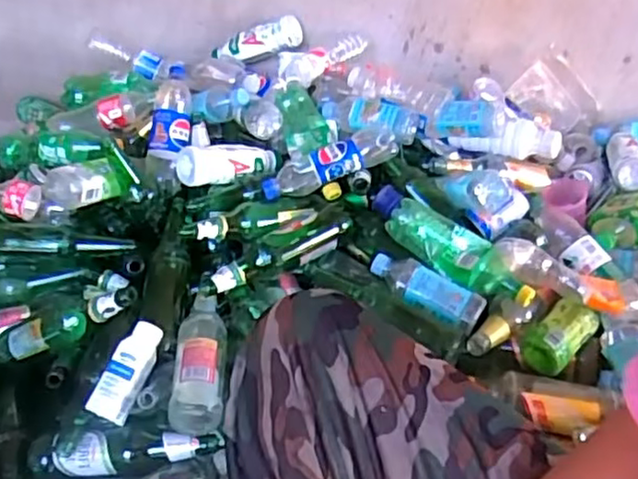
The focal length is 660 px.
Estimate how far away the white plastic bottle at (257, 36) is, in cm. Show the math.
Opposite edges: (212, 56), (303, 28)
True size ≈ 19.2 cm
Size in pixels = √((303 − 212)² + (56 − 28)²) = 95 px
Distance = focal length × true size ÷ size in pixels = 660 × 19.2 ÷ 95 = 133.4 cm
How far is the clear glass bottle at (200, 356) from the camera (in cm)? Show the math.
Opposite edges: (206, 294), (193, 436)
True size ≈ 19.6 cm
Size in pixels = √((206 − 193)² + (436 − 294)²) = 143 px
Distance = focal length × true size ÷ size in pixels = 660 × 19.6 ÷ 143 = 90.5 cm
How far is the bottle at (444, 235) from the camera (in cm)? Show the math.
Opposite edges: (371, 203), (516, 288)
True size ≈ 25.4 cm
Size in pixels = √((516 − 371)² + (288 − 203)²) = 168 px
Distance = focal length × true size ÷ size in pixels = 660 × 25.4 ÷ 168 = 99.8 cm
